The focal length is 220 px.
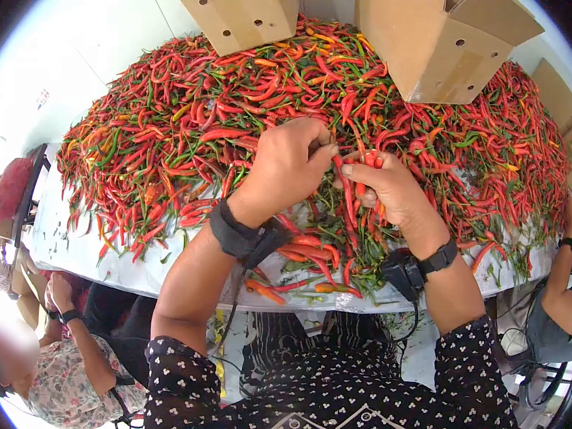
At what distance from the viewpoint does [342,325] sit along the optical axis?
0.449 m

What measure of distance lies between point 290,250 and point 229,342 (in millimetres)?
886

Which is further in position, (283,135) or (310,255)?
(310,255)

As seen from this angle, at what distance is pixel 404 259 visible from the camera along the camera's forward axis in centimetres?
24.5

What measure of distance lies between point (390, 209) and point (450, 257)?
10.0 cm

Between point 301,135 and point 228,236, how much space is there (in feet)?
0.405

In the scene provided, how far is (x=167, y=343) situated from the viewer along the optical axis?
19.1 cm

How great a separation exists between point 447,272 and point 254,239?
0.240 meters

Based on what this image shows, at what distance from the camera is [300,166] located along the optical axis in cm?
20.1

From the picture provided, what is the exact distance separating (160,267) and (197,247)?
5.94 inches

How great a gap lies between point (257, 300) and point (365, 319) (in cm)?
29.7

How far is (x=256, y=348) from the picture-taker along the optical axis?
0.432 meters

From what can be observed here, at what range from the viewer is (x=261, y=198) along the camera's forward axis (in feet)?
0.680

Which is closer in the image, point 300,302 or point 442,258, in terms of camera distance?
point 442,258

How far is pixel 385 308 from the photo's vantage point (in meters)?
0.266

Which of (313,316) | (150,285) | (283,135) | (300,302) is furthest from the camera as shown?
(313,316)

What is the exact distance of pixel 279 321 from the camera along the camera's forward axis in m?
0.483

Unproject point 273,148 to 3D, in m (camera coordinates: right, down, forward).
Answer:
(-0.012, -0.064, 0.204)

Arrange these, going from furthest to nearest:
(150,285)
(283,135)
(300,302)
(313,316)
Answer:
(313,316) > (150,285) > (300,302) > (283,135)

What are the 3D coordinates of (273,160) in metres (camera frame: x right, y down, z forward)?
(-0.012, -0.051, 0.202)

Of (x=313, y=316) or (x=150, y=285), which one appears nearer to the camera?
(x=150, y=285)

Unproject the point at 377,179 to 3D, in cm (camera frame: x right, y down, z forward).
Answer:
(9.7, -3.9, 21.7)

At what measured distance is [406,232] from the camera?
0.243m
